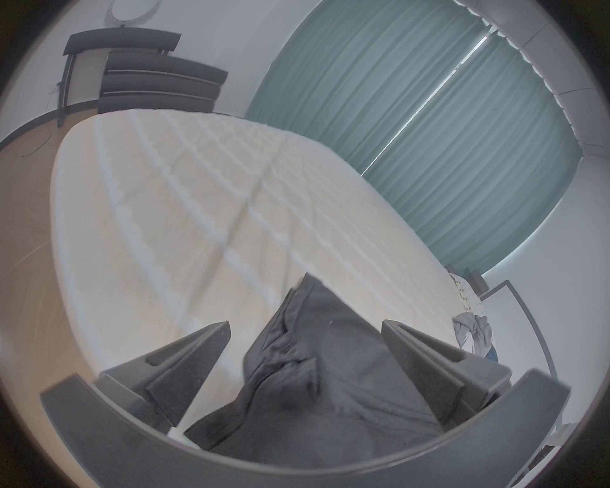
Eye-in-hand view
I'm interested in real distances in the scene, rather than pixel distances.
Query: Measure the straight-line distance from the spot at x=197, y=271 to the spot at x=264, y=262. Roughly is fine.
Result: Approximately 8 cm.
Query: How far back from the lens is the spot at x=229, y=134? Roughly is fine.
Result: About 34 cm.
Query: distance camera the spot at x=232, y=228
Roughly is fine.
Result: About 19 cm from the camera.
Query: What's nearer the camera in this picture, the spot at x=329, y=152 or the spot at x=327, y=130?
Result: It looks like the spot at x=329, y=152 is nearer.
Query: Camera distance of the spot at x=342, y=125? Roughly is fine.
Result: Close to 136 cm.
